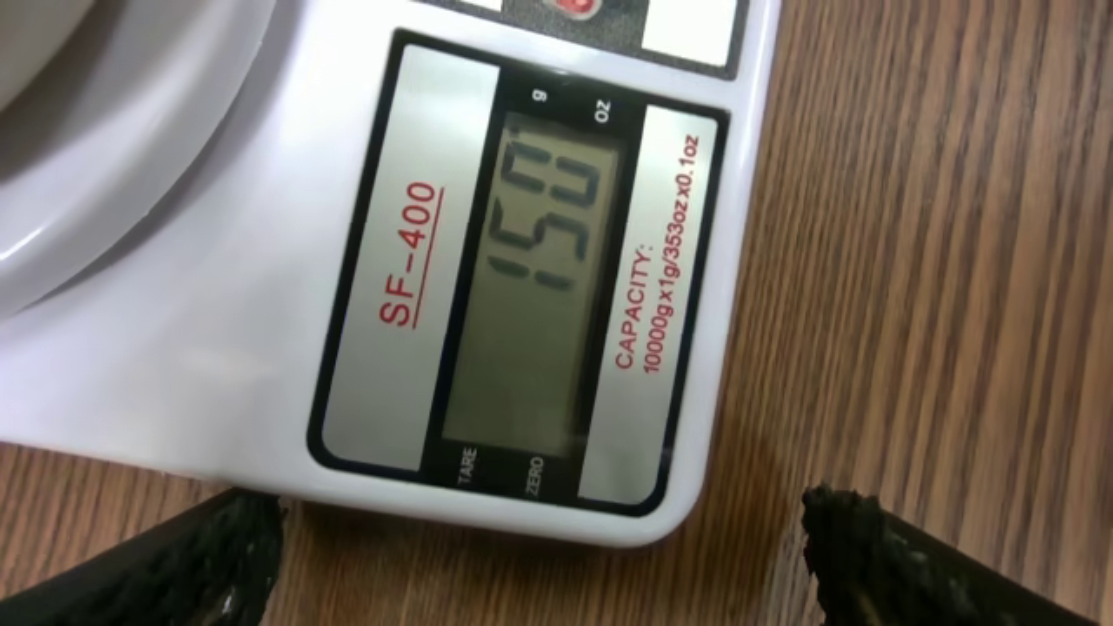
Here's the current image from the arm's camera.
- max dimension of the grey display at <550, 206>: 5.1 centimeters
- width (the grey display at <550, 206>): 1.9 centimeters
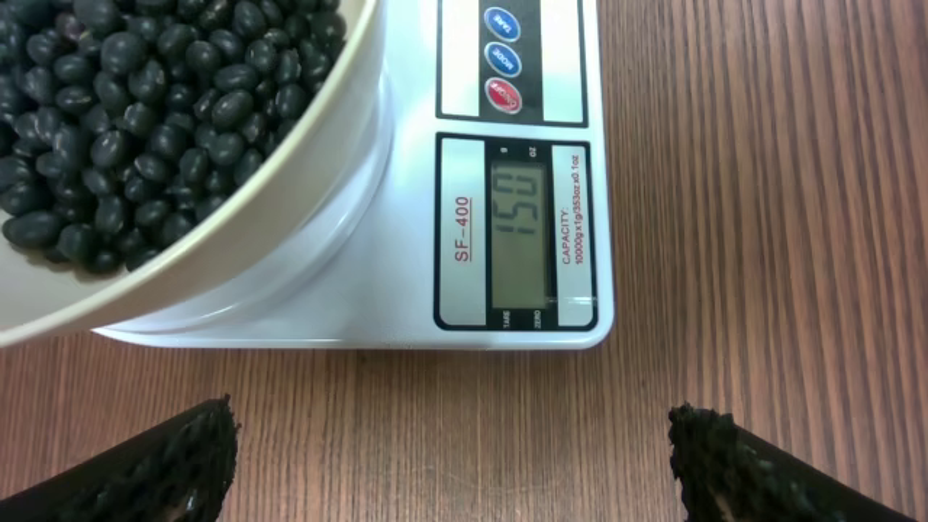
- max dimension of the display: 5.0 centimeters
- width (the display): 1.9 centimeters
